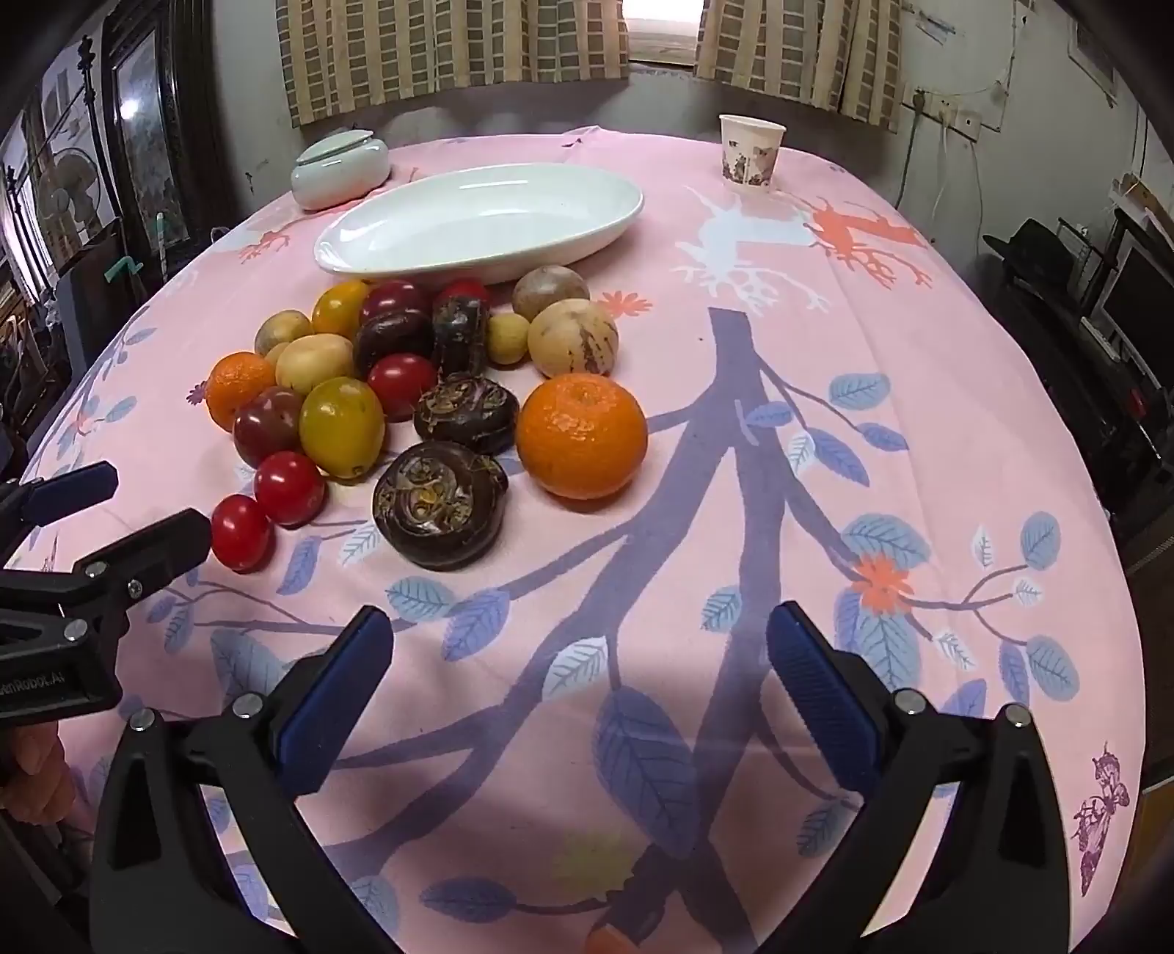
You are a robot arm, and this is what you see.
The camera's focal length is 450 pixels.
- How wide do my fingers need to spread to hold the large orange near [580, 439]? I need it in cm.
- approx. 4.4 centimeters
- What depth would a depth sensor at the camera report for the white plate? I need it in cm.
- approx. 32.2 centimeters
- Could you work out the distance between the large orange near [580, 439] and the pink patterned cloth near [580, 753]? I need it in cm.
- approx. 9.8 centimeters
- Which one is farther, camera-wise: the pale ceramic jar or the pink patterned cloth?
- the pale ceramic jar
